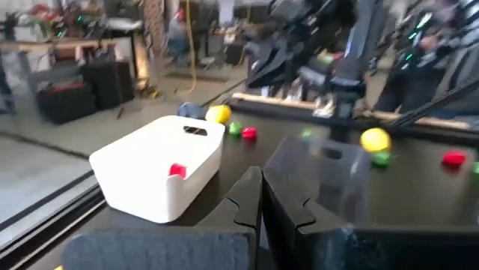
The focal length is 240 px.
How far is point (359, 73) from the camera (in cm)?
62.0
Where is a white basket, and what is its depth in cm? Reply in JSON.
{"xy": [148, 194], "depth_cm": 31.5}
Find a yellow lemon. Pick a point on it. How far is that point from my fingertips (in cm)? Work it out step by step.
Where the fingertips would meet: at (263, 179), depth ≈ 11.0 cm
Yellow lemon: at (375, 137), depth ≈ 52.7 cm
Forward = object depth - fingertip depth = 52.7 - 11.0 = 41.7 cm
Right of the fingertips ≈ 28.3 cm
Down from the fingertips ≈ -1.8 cm
Total distance = √(forward² + right² + down²) = √(41.7² + 28.3² + (-1.8)²) = 50.4 cm
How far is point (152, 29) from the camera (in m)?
4.050
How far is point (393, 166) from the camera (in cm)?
49.2
